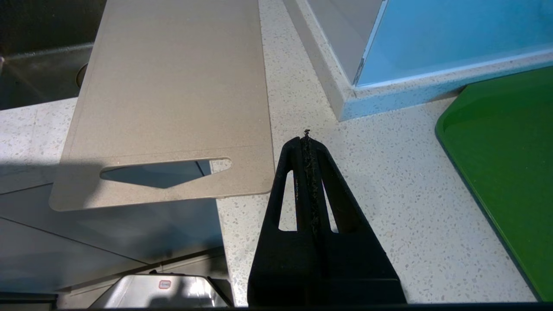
does pixel [44, 131] exceed 24 inches in distance from the camera
(Y/N) -> N.
Is the camera more than 6 inches away from pixel [335, 83]? (Y/N) -> Y.
Please give distance of pixel [20, 189] from pixel [107, 188]. [inches] Number only. -> 5.5
What's the distance from my viewpoint to pixel [500, 160]? [inches] Number only. -> 13.6
